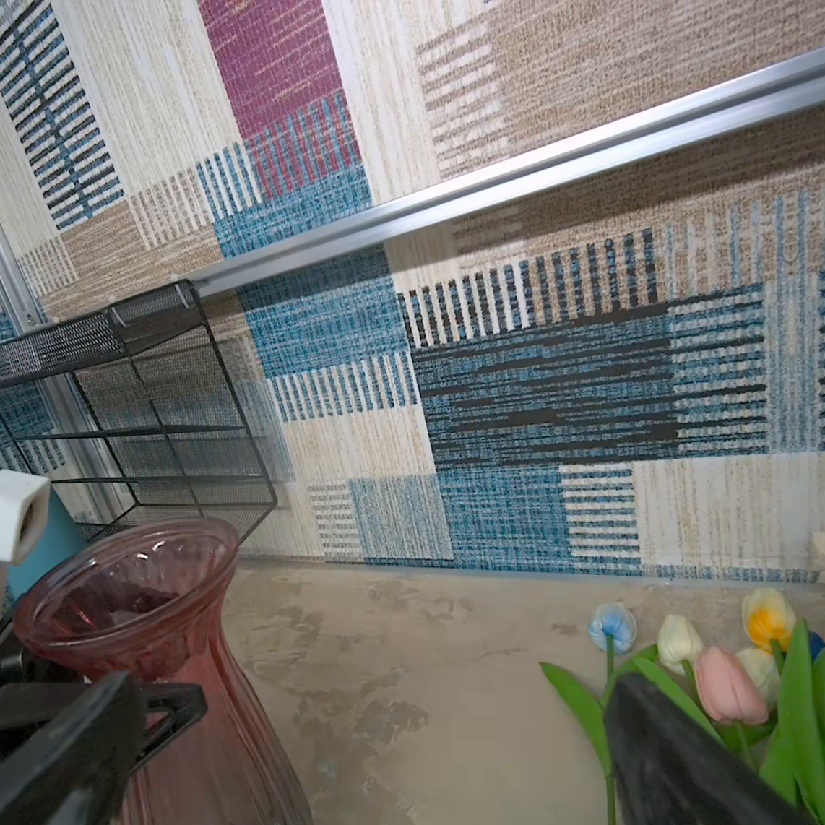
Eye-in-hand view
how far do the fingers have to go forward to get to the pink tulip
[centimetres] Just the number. 14.2
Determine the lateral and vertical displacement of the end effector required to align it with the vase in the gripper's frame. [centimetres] left: 8.5 / down: 18.3
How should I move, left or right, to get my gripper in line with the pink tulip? right
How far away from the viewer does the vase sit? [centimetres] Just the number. 24.5
